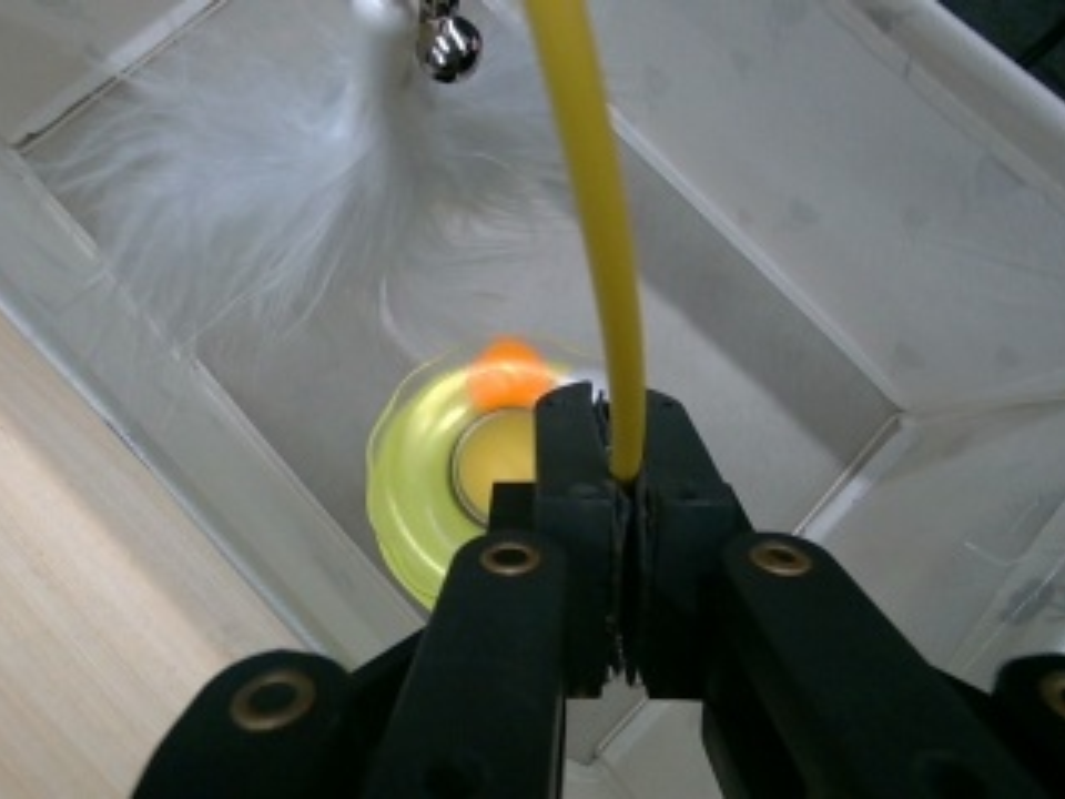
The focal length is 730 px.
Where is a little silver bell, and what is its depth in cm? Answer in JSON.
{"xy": [447, 48], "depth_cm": 40.9}
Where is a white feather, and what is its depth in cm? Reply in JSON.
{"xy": [247, 184], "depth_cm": 40.2}
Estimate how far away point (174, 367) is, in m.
0.38
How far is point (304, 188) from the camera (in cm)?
40.3
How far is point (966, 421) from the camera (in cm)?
34.9
